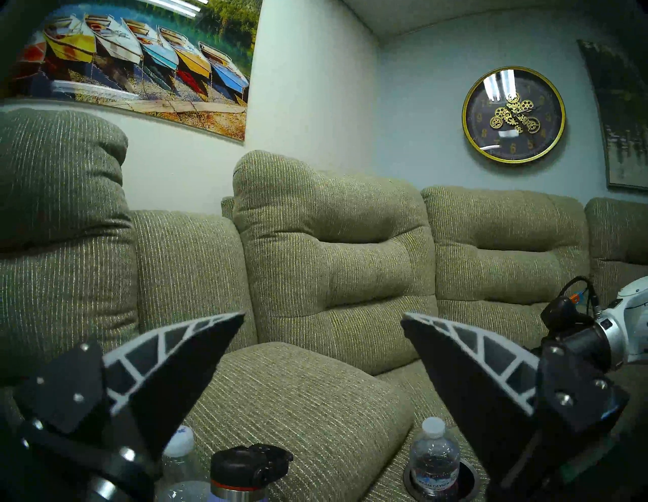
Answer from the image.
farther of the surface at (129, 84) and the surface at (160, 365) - The surface at (129, 84).
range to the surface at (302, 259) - 65.3 centimetres.
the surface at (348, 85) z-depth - 146.5 centimetres.
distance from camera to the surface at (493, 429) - 5.7 centimetres.
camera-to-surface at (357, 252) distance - 77.0 centimetres.
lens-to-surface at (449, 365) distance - 7.8 centimetres.
